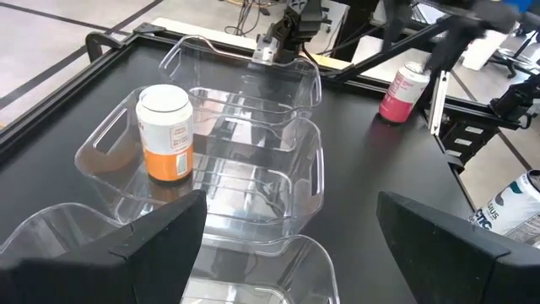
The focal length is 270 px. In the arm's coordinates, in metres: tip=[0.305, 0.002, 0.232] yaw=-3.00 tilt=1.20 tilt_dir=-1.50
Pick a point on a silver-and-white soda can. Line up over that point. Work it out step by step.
Silver-and-white soda can: pixel (509, 216)
Where the gripper would land: below the image
Offset right in the image ≈ 0.297 m
Offset up in the image ≈ 0.124 m
Image right, in the arm's axes = (cos(yaw), sin(yaw)) = (cos(-3.00), sin(-3.00)) = (-0.990, -0.141)
Image up, in the arm's axes = (-sin(yaw), cos(yaw)) = (0.141, -0.990)
Move = offset right · image right + offset up · image up = 0.297 · (-0.990, -0.141) + 0.124 · (0.141, -0.990) = (-0.277, -0.165) m
Target = tip + move = (0.305, 0.002) + (-0.277, -0.165) = (0.028, -0.163) m
Length of the move = √((-0.277)² + (-0.165)²) = 0.322 m
Lined up already (within 0.02 m)? 0.322 ≥ 0.02, so no
